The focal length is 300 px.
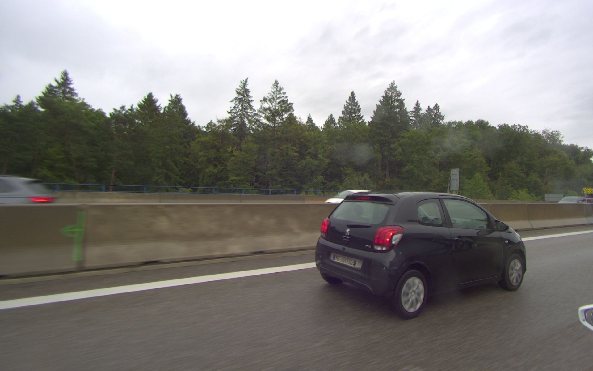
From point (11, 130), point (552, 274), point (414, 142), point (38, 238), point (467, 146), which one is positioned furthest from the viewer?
point (467, 146)

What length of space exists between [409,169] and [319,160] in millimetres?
25336

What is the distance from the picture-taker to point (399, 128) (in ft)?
259

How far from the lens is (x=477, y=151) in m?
75.4

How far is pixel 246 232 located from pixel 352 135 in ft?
219

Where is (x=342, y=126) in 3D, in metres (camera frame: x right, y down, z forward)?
(9.86, -13.08, 67.92)

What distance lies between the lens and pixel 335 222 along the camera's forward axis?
317cm

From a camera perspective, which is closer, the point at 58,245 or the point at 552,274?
the point at 58,245

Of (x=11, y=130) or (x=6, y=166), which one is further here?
(x=6, y=166)

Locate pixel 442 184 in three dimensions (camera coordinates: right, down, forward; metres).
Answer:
(37.25, -0.93, 79.03)

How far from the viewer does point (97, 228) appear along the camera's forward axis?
500cm

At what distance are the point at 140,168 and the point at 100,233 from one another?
144 feet

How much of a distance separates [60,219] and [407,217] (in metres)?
5.21

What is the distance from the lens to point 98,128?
42131 millimetres

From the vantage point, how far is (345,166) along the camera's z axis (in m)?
68.8

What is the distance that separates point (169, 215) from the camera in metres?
5.61

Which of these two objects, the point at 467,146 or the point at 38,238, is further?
the point at 467,146

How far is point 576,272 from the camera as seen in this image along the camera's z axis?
18.8 feet

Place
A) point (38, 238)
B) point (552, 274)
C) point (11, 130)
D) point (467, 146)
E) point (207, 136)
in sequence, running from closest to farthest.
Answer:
point (38, 238) < point (552, 274) < point (11, 130) < point (207, 136) < point (467, 146)

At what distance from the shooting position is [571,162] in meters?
50.7

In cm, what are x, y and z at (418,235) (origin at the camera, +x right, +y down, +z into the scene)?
(143, 55, 363)

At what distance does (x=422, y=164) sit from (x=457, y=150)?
1480 centimetres

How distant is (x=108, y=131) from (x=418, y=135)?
196ft
